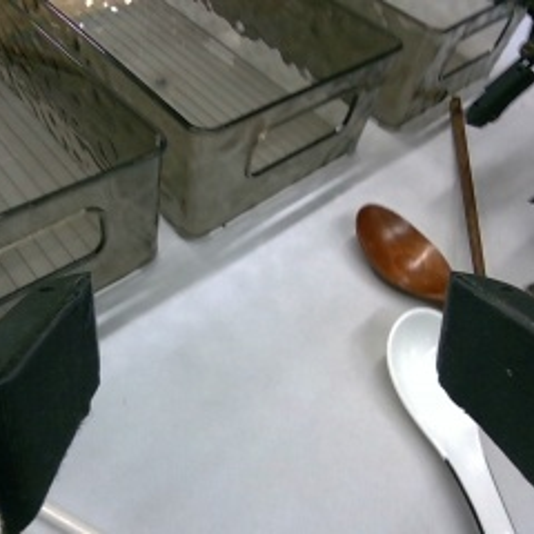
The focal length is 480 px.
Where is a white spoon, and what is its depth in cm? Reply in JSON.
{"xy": [448, 428], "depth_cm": 21.1}
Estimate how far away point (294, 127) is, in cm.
33.5
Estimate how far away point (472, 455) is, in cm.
20.4
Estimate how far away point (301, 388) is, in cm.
22.5
